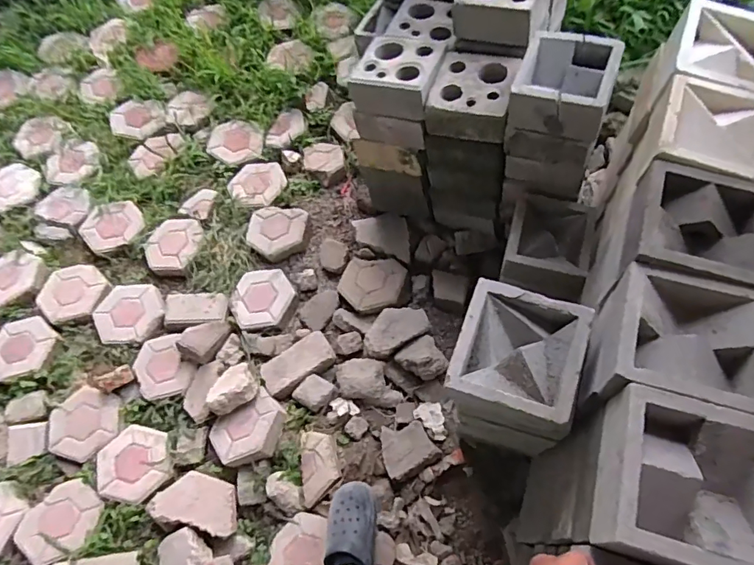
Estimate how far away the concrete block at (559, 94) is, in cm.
107.3
